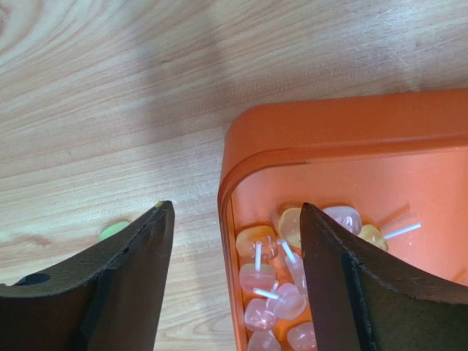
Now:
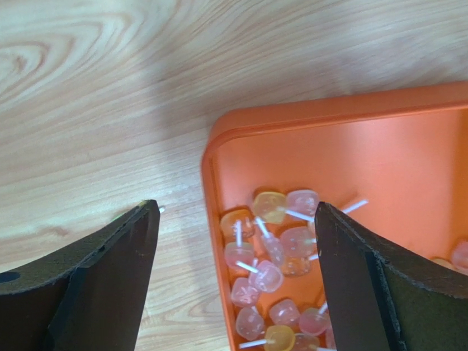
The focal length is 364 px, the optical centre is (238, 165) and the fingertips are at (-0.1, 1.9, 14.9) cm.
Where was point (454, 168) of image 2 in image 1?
out of view
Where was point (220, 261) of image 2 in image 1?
[233, 283]
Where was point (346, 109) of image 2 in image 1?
[409, 119]
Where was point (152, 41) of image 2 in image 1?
[153, 7]
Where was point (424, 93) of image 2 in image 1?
out of view
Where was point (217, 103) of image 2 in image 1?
[240, 94]
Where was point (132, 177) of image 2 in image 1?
[127, 183]
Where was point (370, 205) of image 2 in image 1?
[422, 227]
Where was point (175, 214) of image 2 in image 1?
[181, 226]
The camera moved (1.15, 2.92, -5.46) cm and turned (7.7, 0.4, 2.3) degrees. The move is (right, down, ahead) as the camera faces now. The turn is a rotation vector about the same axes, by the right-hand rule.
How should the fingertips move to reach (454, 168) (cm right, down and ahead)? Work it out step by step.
In image 1: out of view, so can't triangulate
Depth ≈ 24.3 cm
Right of the camera = (x - centre x) × depth / focal length = (454 - 238) × 24.3 / 364 = 14.4 cm
Down from the camera = (y - centre y) × depth / focal length = (168 - 165) × 24.3 / 364 = 0.2 cm
From the fingertips = (right, down, depth) - fingertips = (14.4, 0.2, 24.3) - (-0.1, 1.9, 14.9) = (14.5, -1.7, 9.4) cm
Would closing now pinch that exact spot? no
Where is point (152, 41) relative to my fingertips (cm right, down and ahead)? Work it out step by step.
In image 1: (153, 7)
Lens distortion: small
Corrected for the turn = (153, 7) rotated by (-7.7, -0.4, -2.3) degrees = (149, 65)
Parallax in y = 65 - 41 = 24 px
Pixels from centre = 65 - 165 = -100 px
Depth = (focal length × move down - pixels from centre × move ahead) / parallax = (364 × 2.92 - (-100) × (-5.46)) / 24 = (1062.88 - 546) / 24 = 516.88 / 24 = 21.5 cm
Right of the camera = (x - centre x) × depth / focal length = (152 - 238) × 21.5 / 364 = -5.1 cm
Down from the camera = (y - centre y) × depth / focal length = (41 - 165) × 21.5 / 364 = -7.3 cm
From the fingertips = (right, down, depth) - fingertips = (-5.1, -7.3, 21.5) - (-0.1, 1.9, 14.9) = (-5.0, -9.2, 6.6) cm
Would closing now pinch that exact spot? no
